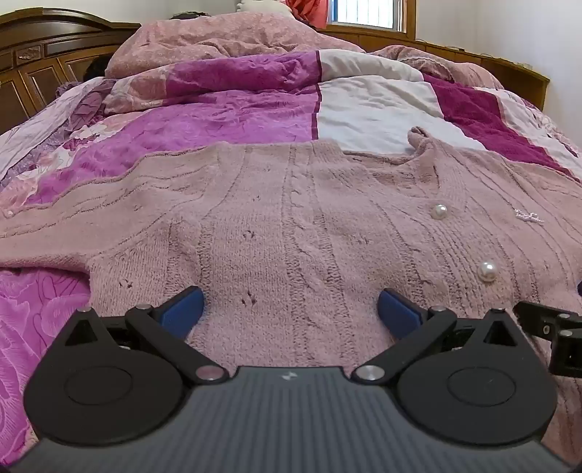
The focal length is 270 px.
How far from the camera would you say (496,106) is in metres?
0.467

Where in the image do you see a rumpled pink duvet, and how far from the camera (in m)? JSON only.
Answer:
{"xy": [218, 40], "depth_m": 0.749}

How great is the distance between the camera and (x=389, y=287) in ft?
0.450

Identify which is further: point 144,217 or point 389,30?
point 389,30

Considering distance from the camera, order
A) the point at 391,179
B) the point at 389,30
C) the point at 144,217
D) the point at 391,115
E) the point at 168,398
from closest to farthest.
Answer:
the point at 168,398 → the point at 144,217 → the point at 391,179 → the point at 391,115 → the point at 389,30

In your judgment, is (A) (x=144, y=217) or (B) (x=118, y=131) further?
(B) (x=118, y=131)

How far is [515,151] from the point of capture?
32.4 centimetres

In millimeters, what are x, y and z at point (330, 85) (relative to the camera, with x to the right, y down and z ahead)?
(94, -345, 588)

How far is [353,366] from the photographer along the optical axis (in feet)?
0.353

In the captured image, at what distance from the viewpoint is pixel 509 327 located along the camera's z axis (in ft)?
0.222

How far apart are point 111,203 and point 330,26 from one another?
2.681m

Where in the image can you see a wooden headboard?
[44, 47]

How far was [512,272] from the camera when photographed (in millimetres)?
132

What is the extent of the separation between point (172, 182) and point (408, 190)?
0.217 metres

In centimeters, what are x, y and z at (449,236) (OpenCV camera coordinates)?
(10.7, 0.5, 16.1)

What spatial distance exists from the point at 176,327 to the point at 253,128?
345 millimetres

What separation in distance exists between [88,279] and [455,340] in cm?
20.5

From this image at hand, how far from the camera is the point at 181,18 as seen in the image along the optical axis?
5.769 feet

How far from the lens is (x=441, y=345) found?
0.075 meters
